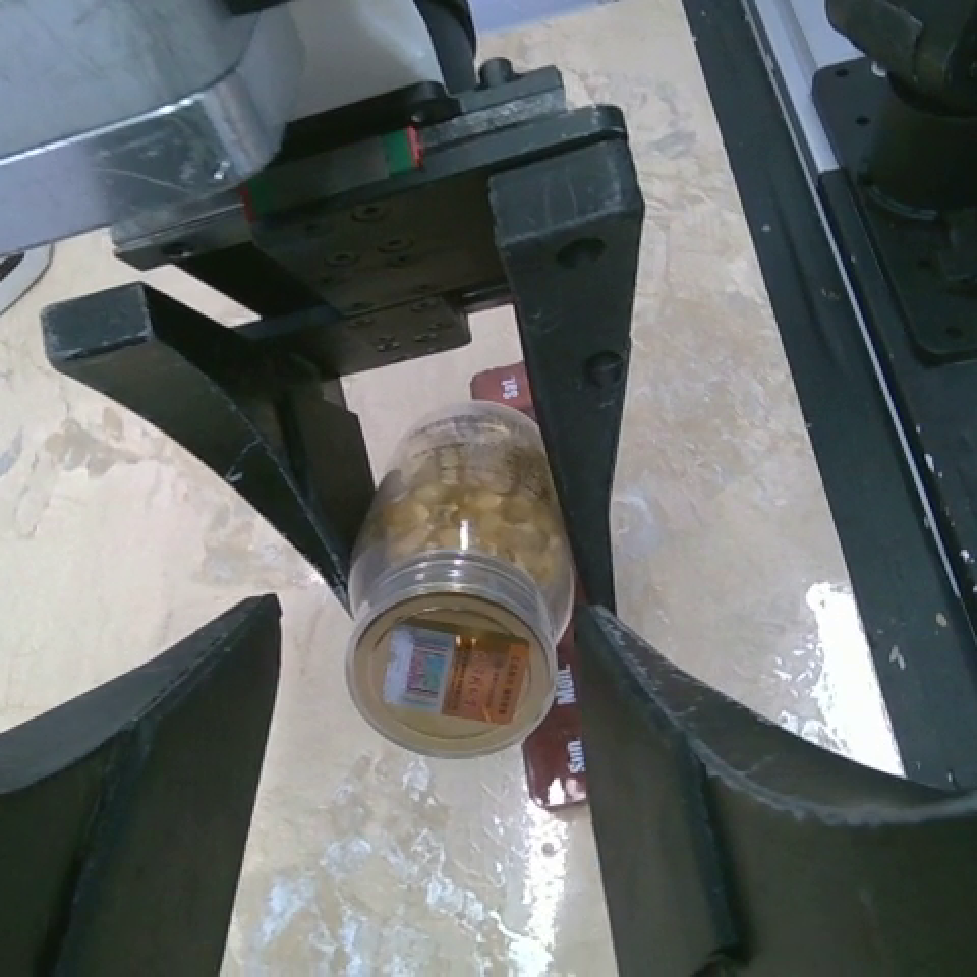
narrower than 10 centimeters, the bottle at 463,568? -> yes
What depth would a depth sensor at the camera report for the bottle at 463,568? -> about 14.9 centimeters
